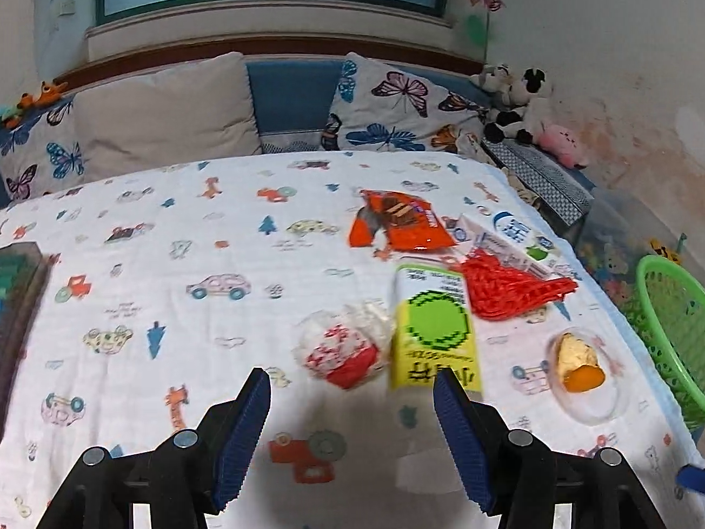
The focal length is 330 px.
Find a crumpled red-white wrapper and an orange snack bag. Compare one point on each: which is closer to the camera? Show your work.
Crumpled red-white wrapper: at (345, 350), depth ≈ 18.6 cm
Orange snack bag: at (402, 223), depth ≈ 31.3 cm
Depths: 18.6 < 31.3
Answer: crumpled red-white wrapper
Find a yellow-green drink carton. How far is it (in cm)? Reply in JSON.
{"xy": [434, 328], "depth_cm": 20.1}
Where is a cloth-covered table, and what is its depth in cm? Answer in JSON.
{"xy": [145, 269], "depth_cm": 26.7}
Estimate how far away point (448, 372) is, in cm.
11.1
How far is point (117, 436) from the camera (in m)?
0.16
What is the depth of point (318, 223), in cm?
33.7
